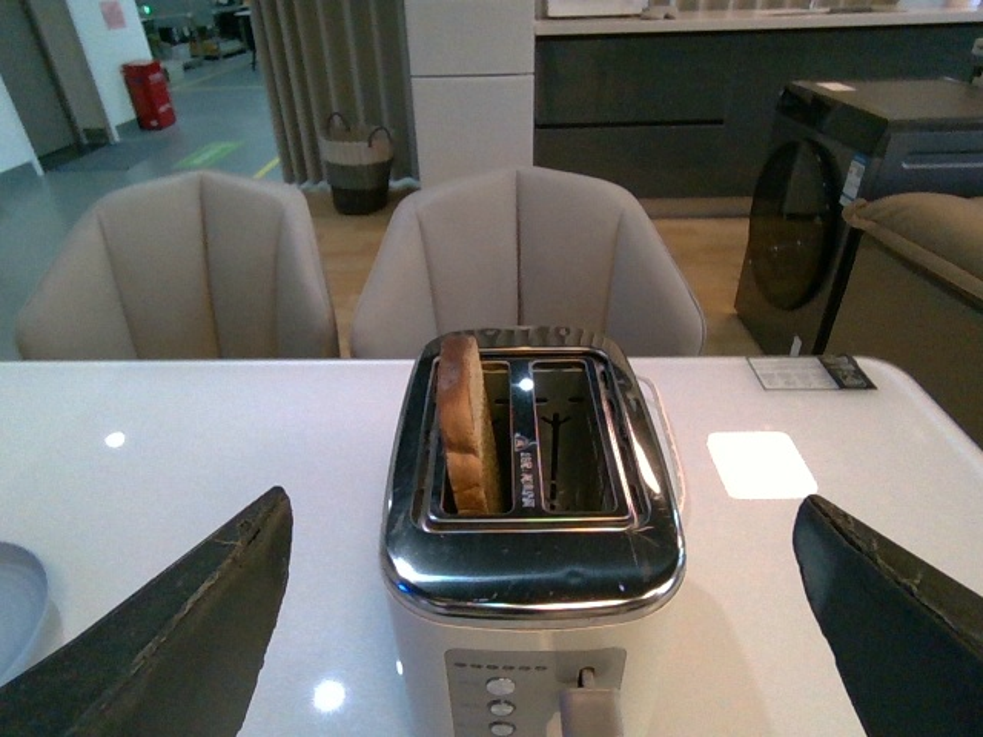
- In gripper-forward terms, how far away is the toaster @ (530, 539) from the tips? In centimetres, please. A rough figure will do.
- 14 centimetres more.
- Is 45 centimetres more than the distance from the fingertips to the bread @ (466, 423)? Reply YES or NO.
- YES
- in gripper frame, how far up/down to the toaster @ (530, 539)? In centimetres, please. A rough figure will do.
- Go 14 centimetres down.
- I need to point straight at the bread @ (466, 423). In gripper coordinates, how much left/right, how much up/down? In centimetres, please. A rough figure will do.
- Move the gripper 2 centimetres left and 11 centimetres down.
